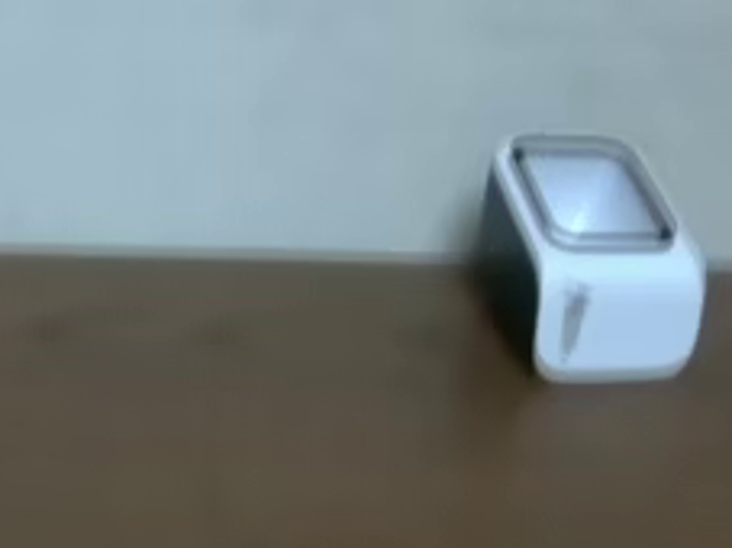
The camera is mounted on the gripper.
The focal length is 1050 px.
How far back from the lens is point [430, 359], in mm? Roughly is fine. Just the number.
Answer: 540
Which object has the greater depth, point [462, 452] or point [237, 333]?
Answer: point [237, 333]
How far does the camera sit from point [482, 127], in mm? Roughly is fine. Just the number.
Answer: 630
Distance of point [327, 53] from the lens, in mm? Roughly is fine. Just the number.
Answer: 597
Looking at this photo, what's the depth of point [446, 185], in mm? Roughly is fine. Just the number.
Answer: 641
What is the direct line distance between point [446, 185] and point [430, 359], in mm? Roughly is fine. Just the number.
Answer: 140
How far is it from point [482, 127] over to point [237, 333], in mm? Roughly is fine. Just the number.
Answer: 198
